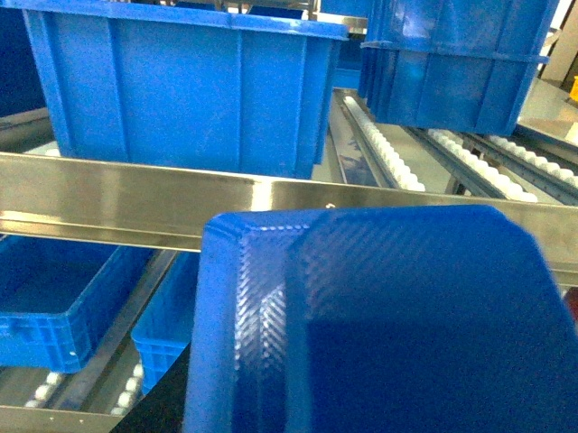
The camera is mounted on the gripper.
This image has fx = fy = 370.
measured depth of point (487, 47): 74.4 cm
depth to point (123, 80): 37.4 cm
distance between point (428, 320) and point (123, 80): 40.8 cm
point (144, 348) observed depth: 66.6 cm
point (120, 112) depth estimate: 38.5 cm
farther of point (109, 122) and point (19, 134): point (19, 134)
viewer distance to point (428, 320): 5.7 cm
